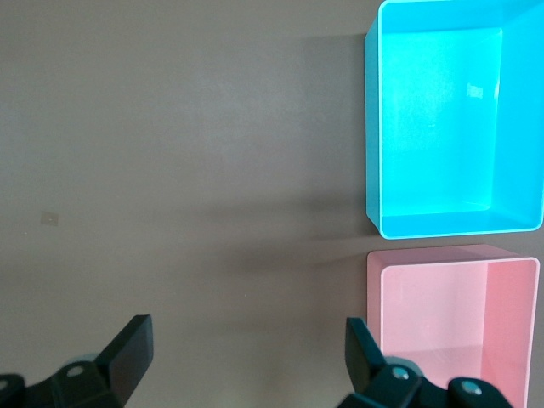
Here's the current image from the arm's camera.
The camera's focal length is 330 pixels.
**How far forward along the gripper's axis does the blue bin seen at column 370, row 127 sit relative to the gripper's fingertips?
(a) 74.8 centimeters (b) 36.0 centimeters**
(b) 36.0 centimeters

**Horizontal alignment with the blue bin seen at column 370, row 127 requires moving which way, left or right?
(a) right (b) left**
(a) right

